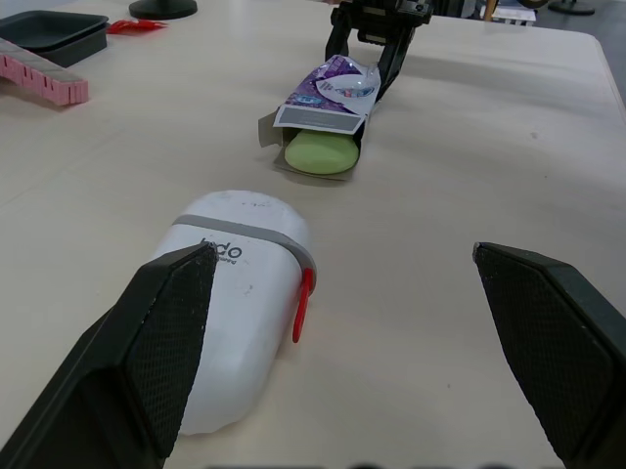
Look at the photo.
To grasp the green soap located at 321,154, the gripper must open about 0.03m.
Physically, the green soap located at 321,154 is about 0.05m in length.
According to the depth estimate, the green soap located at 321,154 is 0.27m from the camera.
